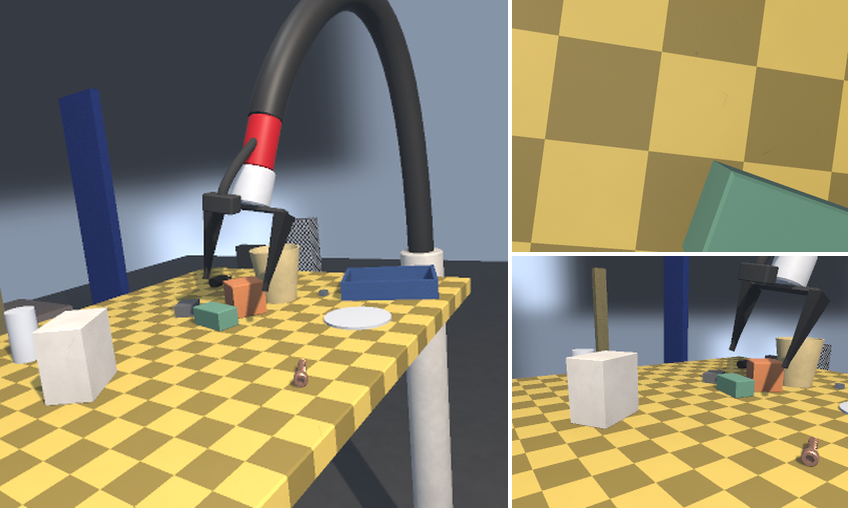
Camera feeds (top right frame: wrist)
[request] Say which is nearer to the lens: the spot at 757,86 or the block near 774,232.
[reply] The block near 774,232
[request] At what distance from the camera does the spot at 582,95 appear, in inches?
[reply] 6.9 in
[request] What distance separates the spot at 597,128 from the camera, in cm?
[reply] 17.6 cm
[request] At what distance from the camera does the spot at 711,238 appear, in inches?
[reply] 6.1 in
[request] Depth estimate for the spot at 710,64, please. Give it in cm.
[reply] 18.2 cm
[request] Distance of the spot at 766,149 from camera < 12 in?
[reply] Yes
